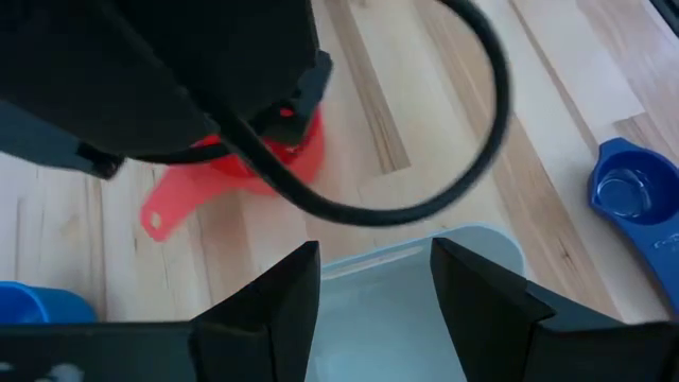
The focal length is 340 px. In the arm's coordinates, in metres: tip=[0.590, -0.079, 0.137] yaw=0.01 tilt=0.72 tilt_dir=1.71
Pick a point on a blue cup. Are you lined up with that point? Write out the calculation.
Blue cup: pixel (62, 304)
Where the gripper would land if lowered straight down: (380, 291)
Error right in the image ≈ -0.202 m
Error up in the image ≈ -0.008 m
Image right, in the arm's axes = (cos(yaw), sin(yaw)) = (cos(0.01), sin(0.01)) = (1.000, 0.010)
Image up, in the arm's axes = (-sin(yaw), cos(yaw)) = (-0.010, 1.000)
Move = error right · image right + error up · image up = -0.202 · (1.000, 0.010) + (-0.008) · (-0.010, 1.000) = (-0.202, -0.010) m
Target = tip + move = (0.590, -0.079) + (-0.202, -0.010) = (0.388, -0.089) m
Distance to move = √((-0.202)² + (-0.010)²) = 0.202 m
Lined up (within 0.02 m)? 0.202 ≥ 0.02, so no
